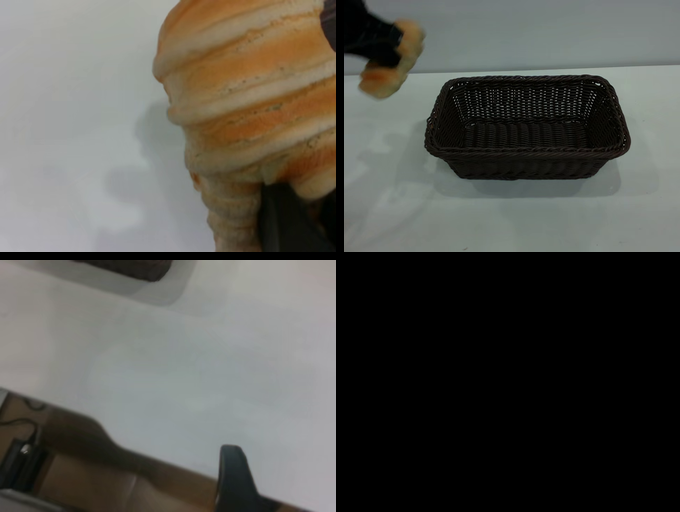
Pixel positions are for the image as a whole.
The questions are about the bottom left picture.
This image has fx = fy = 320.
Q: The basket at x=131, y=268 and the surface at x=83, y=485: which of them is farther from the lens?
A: The surface at x=83, y=485
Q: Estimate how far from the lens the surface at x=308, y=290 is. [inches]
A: 19.2 inches
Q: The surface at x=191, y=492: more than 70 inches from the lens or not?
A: No
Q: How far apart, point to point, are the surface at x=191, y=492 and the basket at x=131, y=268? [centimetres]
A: 87.7 centimetres
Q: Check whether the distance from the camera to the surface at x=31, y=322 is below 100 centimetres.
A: Yes
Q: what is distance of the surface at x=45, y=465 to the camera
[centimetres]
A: 118.6 centimetres
